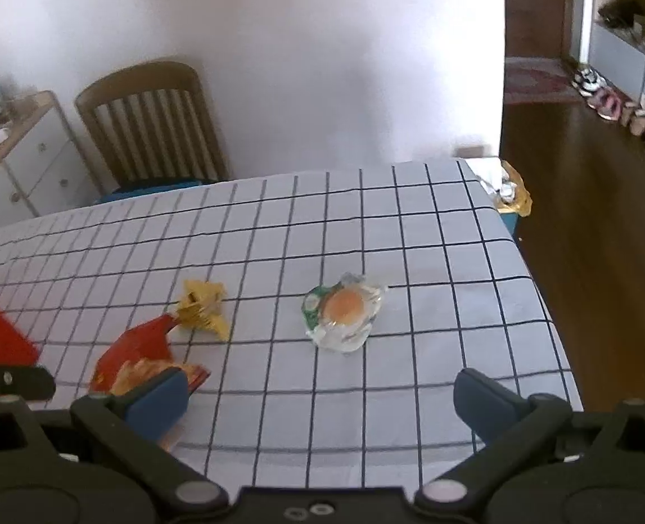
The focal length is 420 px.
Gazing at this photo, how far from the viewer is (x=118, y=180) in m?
1.17

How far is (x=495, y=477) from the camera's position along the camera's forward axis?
0.189 feet

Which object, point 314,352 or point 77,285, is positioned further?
point 77,285

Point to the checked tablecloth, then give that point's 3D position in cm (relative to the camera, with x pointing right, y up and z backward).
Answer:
[416, 240], at (8.6, 2.0, -38.0)

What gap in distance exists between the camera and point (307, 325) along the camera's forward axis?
1.020 feet

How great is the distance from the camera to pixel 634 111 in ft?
5.34

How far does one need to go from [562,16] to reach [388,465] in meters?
2.89

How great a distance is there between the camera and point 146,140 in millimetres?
1089

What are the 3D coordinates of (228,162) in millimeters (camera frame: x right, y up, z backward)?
(-276, 293, -1184)

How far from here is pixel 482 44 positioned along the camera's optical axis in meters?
0.90

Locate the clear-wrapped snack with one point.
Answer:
(343, 310)

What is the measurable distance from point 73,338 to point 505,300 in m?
0.41

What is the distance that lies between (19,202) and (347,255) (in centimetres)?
92.4

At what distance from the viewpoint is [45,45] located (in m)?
0.86

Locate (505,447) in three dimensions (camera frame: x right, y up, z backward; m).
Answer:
(0.033, -0.034, -0.066)

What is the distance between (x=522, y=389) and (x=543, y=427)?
0.735 ft

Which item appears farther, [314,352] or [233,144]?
[233,144]

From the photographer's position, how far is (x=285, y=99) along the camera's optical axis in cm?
104.5

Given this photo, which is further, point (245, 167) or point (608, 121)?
point (608, 121)
